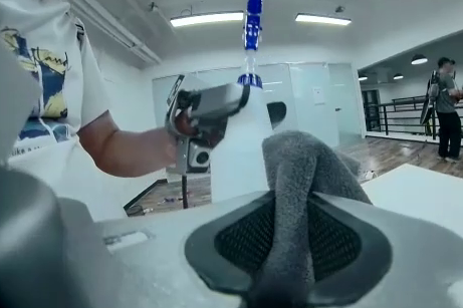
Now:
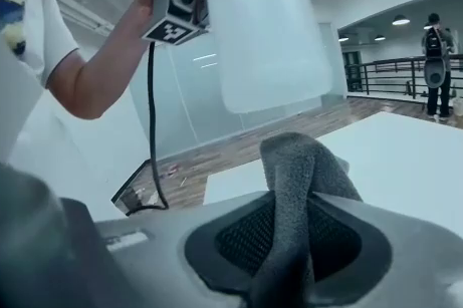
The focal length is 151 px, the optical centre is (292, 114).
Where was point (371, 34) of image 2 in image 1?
[389, 73]
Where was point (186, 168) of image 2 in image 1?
[197, 195]
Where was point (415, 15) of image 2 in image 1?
[432, 54]
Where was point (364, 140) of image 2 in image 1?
[385, 199]
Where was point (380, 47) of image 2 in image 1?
[398, 85]
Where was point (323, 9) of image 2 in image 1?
[344, 51]
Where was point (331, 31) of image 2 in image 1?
[352, 72]
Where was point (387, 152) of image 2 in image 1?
[407, 213]
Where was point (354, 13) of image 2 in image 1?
[373, 54]
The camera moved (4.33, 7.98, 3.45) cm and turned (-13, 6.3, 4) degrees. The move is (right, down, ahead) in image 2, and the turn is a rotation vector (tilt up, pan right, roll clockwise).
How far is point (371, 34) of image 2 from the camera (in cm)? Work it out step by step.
In image 1: (389, 73)
Lens distortion: too large to triangulate
Estimated depth: about 546.4 cm
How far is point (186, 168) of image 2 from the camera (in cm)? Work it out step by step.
In image 1: (197, 195)
Lens distortion: too large to triangulate
Estimated depth: about 211.8 cm
